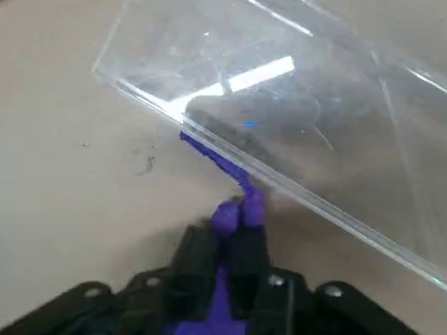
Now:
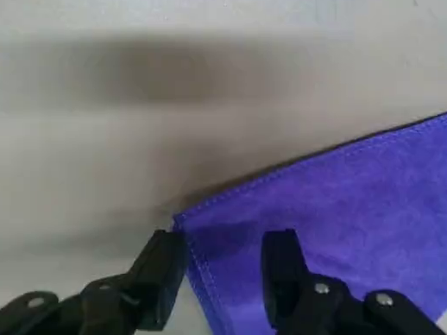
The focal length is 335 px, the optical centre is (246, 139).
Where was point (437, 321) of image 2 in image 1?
out of view
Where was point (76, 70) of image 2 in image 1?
out of view
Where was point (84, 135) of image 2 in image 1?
out of view
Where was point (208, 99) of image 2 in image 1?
out of view
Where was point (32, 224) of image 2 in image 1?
out of view
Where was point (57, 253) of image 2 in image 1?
out of view
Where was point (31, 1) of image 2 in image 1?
out of view
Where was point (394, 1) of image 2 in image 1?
[29, 255]
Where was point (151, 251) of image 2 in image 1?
on the gripper
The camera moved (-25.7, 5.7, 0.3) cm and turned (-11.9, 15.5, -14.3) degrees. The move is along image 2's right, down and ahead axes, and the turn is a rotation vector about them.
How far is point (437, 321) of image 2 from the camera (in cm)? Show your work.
In image 1: out of view, so can't triangulate
Estimated depth ≈ 23.4 cm
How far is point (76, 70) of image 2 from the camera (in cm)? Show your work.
In image 1: out of view, so can't triangulate
Estimated depth ≈ 14.5 cm
